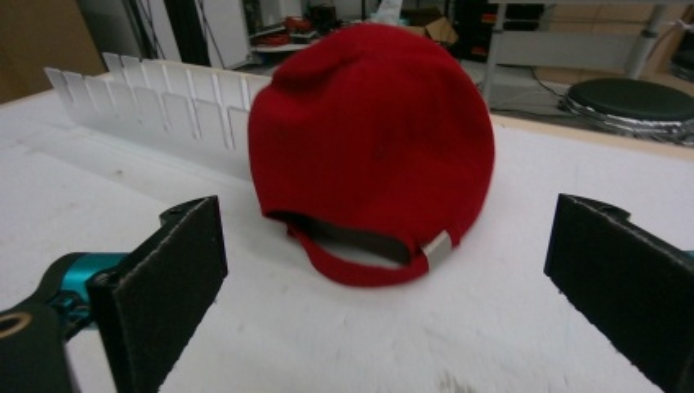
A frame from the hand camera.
Comparing the red cap near x=372, y=140 with the spot at x=585, y=87, the object at greater depth is the spot at x=585, y=87.
Comparing the spot at x=174, y=315 with the spot at x=536, y=81, the object at greater depth is the spot at x=536, y=81.
Comparing the spot at x=143, y=307 with the spot at x=416, y=266, the object at greater depth is the spot at x=416, y=266.
Comparing the spot at x=247, y=71 with the spot at x=518, y=41, the object at greater depth is the spot at x=247, y=71.
The direct distance between the spot at x=174, y=315 and the red cap near x=372, y=140 works out to 0.144 m.
